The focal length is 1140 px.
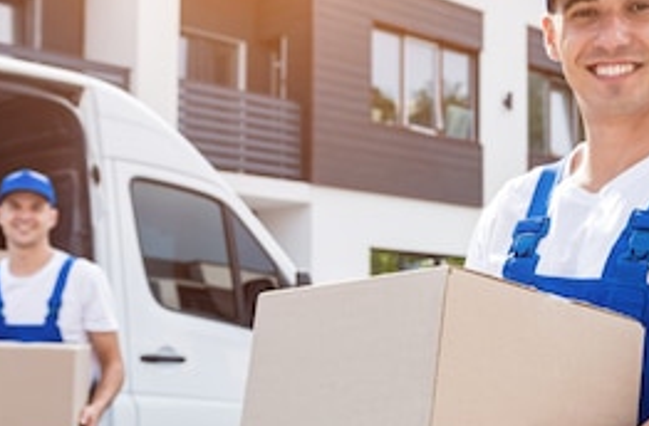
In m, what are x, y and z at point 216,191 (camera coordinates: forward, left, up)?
(6.19, 0.58, 0.11)

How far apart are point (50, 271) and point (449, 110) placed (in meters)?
14.9

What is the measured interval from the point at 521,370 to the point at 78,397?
2.89 m

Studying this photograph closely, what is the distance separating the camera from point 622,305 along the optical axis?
1597mm

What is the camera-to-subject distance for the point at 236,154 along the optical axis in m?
15.8

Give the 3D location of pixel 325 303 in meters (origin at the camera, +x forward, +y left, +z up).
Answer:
(1.57, 0.00, -0.13)

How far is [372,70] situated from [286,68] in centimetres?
142

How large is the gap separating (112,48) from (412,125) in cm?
523

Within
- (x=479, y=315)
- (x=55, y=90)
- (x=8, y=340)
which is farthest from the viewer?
(x=55, y=90)

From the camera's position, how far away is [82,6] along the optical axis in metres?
15.7

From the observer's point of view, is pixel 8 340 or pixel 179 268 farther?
pixel 179 268

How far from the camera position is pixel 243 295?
20.4 ft

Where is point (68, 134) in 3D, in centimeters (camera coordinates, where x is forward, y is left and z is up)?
(608, 133, 40)

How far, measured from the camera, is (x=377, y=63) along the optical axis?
17.8 metres

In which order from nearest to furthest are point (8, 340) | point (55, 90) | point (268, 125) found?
point (8, 340) < point (55, 90) < point (268, 125)

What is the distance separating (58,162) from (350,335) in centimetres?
491

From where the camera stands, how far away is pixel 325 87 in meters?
16.7

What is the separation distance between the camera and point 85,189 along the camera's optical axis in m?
5.81

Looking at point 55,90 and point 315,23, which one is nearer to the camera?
point 55,90

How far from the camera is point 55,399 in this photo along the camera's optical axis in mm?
4046

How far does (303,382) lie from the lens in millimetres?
1588

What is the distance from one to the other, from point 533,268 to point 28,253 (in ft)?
10.0
